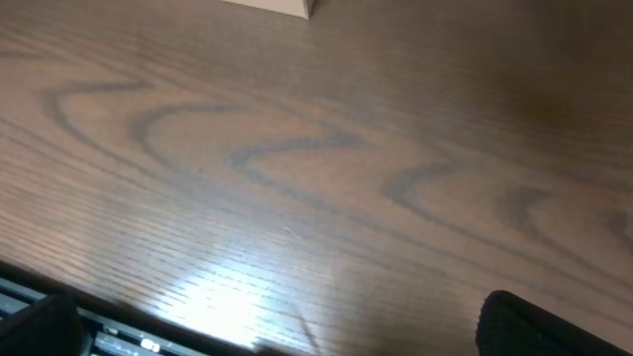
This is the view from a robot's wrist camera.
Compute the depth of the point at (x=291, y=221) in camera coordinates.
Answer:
365 mm
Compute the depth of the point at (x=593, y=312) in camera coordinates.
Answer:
353 mm
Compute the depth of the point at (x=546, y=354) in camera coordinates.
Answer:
74 mm
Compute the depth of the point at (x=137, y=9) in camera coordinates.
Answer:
377 mm
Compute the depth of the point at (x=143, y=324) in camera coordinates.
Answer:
367 mm
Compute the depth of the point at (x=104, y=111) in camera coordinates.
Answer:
375 mm
